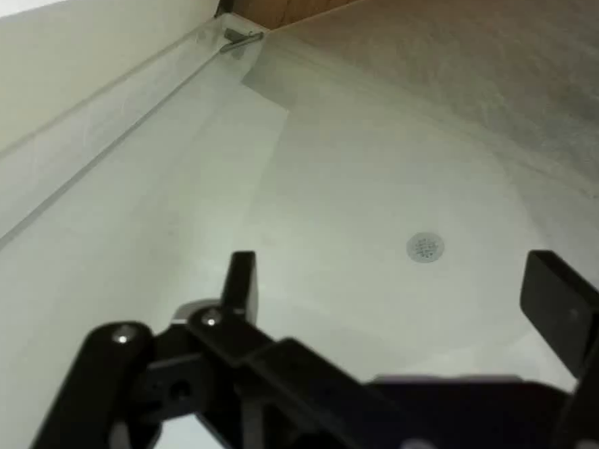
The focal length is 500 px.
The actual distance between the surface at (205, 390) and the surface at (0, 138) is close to 43.7 centimetres.
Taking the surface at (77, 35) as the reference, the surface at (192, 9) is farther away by 36.6 centimetres.
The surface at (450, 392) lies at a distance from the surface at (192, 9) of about 91.1 centimetres.
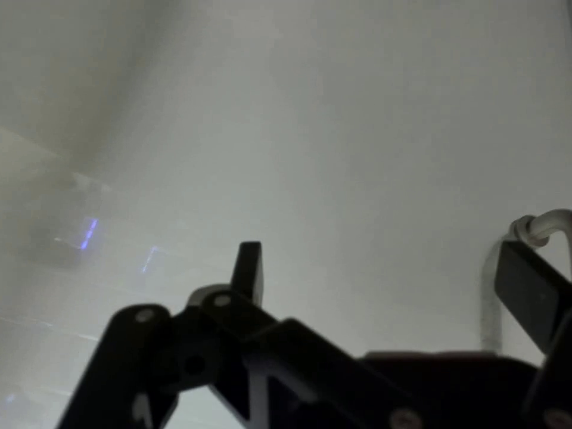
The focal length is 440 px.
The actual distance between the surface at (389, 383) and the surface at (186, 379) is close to 5.5 centimetres.
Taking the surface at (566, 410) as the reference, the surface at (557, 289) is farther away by 5.8 centimetres.
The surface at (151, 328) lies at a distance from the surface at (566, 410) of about 8.7 centimetres.
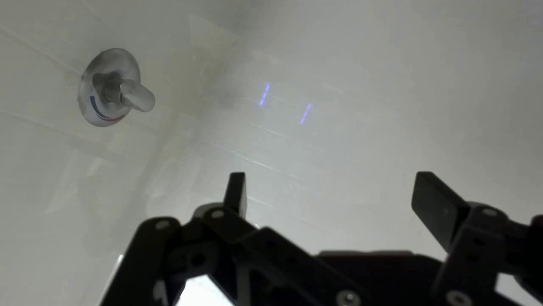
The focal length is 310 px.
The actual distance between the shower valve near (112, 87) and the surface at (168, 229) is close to 65.7 centimetres.
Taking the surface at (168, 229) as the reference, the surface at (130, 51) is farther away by 59.2 centimetres.
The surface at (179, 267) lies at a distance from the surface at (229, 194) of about 3.4 centimetres.
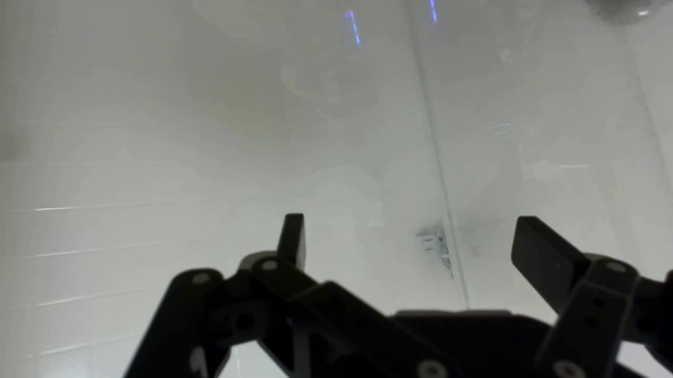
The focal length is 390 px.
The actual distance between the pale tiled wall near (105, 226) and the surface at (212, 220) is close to 24.7 centimetres.
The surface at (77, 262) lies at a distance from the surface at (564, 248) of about 105.5 centimetres.
